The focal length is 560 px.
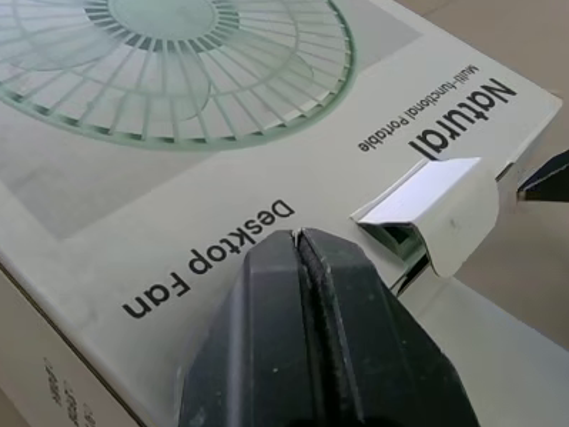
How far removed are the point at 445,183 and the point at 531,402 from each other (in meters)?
0.112

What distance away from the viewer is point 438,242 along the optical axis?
0.119 metres

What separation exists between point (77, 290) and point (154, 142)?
0.041 meters

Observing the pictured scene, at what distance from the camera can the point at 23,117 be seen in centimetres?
12.0

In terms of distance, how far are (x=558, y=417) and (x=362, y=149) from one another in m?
0.127

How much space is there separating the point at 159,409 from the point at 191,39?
10.4 centimetres

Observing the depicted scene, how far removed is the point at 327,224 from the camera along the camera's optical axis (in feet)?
0.398

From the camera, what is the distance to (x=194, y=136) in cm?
12.9

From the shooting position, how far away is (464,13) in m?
0.395

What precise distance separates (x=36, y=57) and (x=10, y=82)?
1.1cm

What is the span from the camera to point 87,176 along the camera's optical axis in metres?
0.114

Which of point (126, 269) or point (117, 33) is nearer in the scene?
point (126, 269)

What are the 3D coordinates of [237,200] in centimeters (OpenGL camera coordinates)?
(-1.0, 0.3, -12.0)

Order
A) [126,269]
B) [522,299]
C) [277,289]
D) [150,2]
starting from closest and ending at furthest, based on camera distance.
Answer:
[277,289], [126,269], [150,2], [522,299]

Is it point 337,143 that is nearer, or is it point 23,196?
point 23,196

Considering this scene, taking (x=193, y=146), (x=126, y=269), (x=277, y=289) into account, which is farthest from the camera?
(x=193, y=146)

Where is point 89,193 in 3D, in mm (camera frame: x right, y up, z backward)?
(-39, 4, -111)

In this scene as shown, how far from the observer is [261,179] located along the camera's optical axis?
126 mm

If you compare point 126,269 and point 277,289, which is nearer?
point 277,289

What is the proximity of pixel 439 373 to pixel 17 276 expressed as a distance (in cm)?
7.3

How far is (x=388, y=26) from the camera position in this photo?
181 millimetres

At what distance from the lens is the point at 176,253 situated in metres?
0.107

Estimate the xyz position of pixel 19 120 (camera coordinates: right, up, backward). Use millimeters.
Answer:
(-58, 20, -119)
